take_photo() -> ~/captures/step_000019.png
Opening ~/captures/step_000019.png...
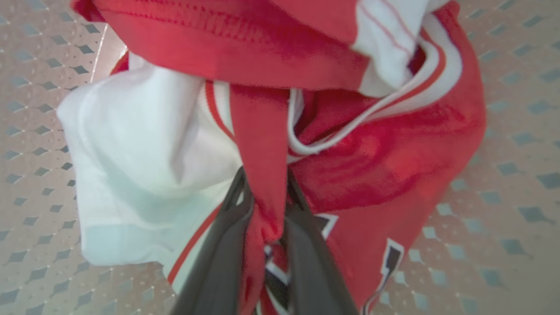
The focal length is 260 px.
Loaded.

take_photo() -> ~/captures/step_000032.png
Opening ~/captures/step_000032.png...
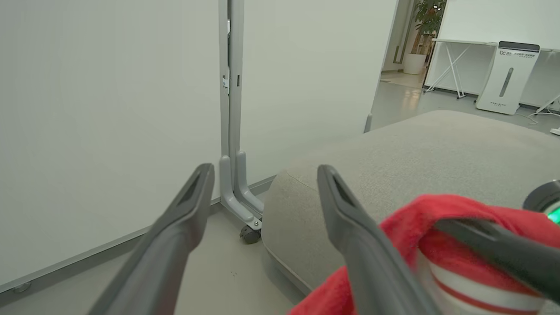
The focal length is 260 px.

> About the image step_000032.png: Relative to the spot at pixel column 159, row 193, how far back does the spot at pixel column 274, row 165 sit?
about 337 mm
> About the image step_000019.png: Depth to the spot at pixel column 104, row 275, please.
about 125 mm
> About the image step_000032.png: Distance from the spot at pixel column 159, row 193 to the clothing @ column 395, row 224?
about 730 mm
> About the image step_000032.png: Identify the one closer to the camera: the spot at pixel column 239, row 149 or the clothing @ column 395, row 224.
the clothing @ column 395, row 224
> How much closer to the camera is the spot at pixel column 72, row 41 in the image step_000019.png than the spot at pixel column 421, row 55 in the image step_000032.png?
3874 mm
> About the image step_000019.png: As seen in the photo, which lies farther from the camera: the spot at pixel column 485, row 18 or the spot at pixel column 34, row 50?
the spot at pixel column 485, row 18
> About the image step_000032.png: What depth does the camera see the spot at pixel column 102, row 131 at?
about 561 mm
